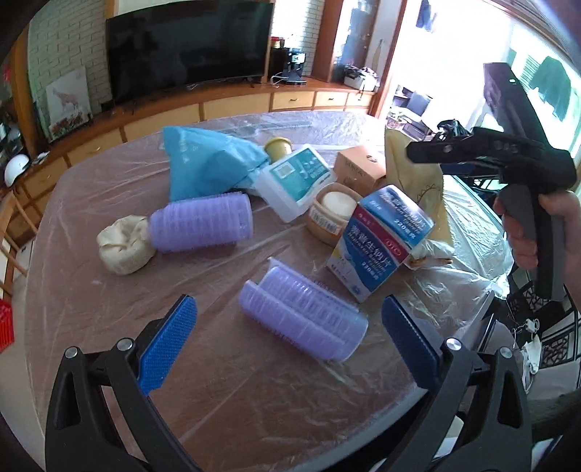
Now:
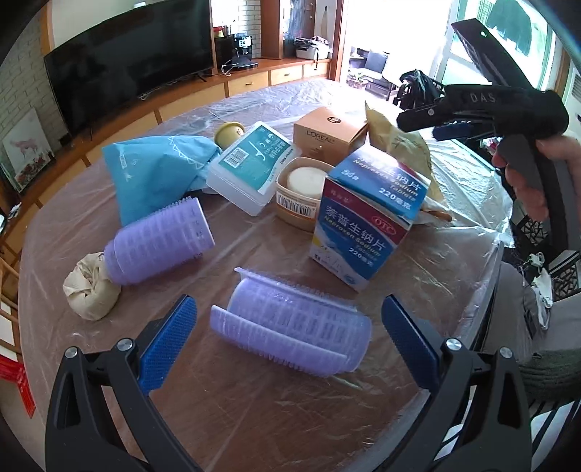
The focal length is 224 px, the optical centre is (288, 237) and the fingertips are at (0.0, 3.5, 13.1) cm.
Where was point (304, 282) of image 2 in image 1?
[320, 282]
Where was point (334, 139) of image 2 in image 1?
[365, 174]
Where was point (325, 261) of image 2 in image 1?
[339, 272]
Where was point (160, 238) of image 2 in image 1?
[208, 219]
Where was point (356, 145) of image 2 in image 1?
[382, 183]
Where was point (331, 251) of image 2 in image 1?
[346, 263]
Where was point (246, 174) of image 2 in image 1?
[290, 186]
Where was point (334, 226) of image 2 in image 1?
[354, 241]
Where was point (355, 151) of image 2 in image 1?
[382, 189]
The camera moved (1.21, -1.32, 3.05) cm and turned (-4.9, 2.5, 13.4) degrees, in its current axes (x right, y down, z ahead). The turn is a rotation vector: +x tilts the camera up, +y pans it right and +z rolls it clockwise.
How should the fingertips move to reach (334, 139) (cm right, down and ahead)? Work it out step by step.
In image 1: (365, 174)
Lens distortion: small
Corrected for the turn = (365, 174) rotated by (4.9, -2.5, -13.4) degrees = (337, 138)
Shift in x = 337 - 334 = 3 px, too small to triangulate
Depth ≈ 17.1 cm
Right of the camera ≈ 3.9 cm
Down from the camera ≈ -8.1 cm
Offset = (right, down, depth) - fingertips = (3.9, -8.1, 17.1) - (0.0, 3.5, 13.1) = (3.9, -11.6, 4.0) cm
Between the fingers? no
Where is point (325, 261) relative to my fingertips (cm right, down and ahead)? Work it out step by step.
In image 1: (339, 272)
Lens distortion: small
Corrected for the turn = (339, 272) rotated by (4.9, -2.5, -13.4) degrees = (333, 241)
Shift in y = 241 - 261 = -20 px
Pixels from centre = 241 - 237 = 4 px
Depth = (focal length * move down - pixels from centre * move ahead) / shift = (224 * (-1.32) - 4 * 3.05) / (-20) = (-295.68 - 12.2) / (-20) = -307.88 / (-20) = 15.4 cm
Right of the camera = (x - centre x) * depth / focal length = (325 - 288) * 15.4 / 224 = 2.5 cm
Down from the camera = (y - centre y) * depth / focal length = (261 - 237) * 15.4 / 224 = 1.7 cm
Offset = (right, down, depth) - fingertips = (2.5, 1.7, 15.4) - (0.0, 3.5, 13.1) = (2.5, -1.8, 2.3) cm
Between the fingers? no
